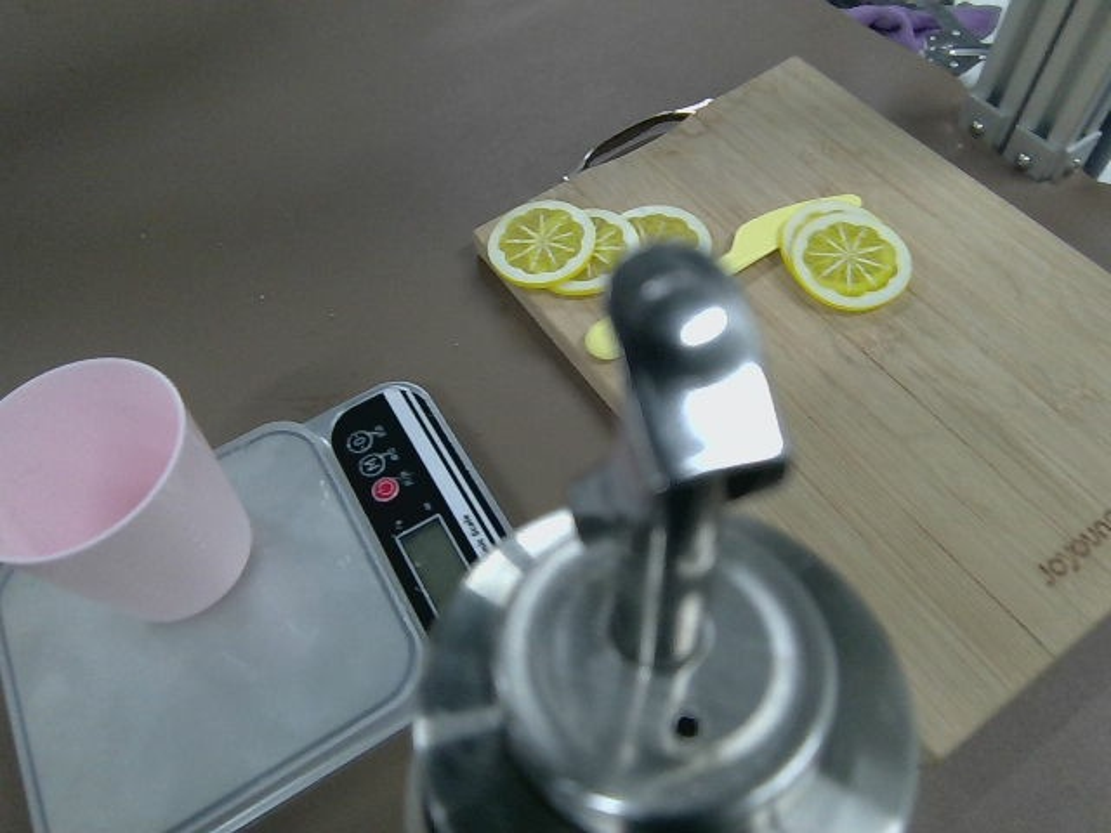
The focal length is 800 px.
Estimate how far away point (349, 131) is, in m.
0.518
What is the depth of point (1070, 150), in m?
0.423
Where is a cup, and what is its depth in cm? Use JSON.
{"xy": [117, 550], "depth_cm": 24.6}
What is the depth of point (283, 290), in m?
0.450
